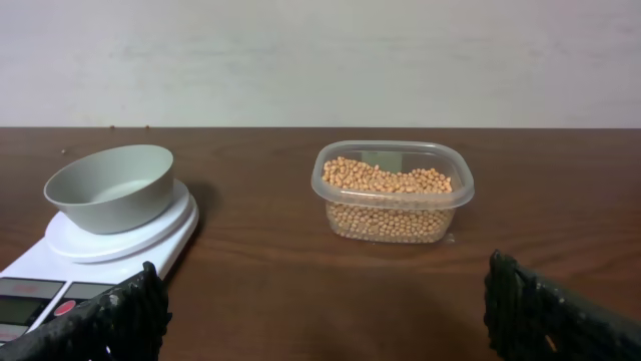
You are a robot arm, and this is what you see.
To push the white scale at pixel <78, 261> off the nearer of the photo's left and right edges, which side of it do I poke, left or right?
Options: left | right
right
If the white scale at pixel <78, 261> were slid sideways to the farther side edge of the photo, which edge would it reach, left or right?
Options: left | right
right
